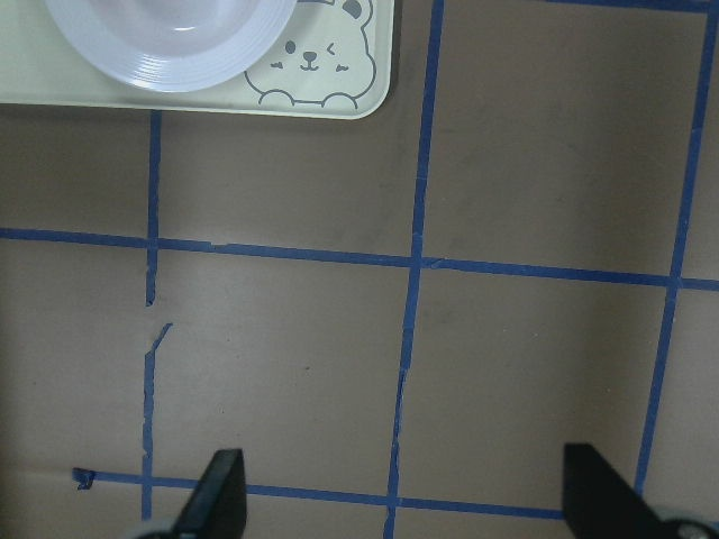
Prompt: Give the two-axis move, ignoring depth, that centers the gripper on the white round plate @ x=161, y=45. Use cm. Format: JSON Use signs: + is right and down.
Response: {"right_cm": -19.0, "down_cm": -22.7}

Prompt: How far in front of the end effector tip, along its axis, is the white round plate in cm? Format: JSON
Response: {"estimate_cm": 31.8}

